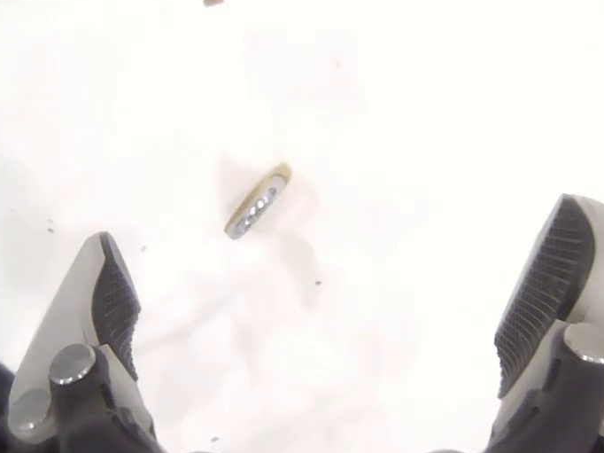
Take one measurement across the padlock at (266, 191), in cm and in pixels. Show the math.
Physical size ≈ 5.3 cm
Edges: (229, 236), (288, 165)
Apparent size = √((288 − 229)² + (236 − 165)²) = 92 px
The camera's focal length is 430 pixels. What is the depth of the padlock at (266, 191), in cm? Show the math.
Distance = focal length × physical size / apparent size = 430 × 5.3 / 92 = 24.8 cm
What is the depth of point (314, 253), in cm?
25.8
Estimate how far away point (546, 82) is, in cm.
25.2
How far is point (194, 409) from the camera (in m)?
0.269
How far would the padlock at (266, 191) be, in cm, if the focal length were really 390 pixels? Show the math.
Distance = focal length × physical size / apparent size = 390 × 5.3 / 92 = 22.5 cm
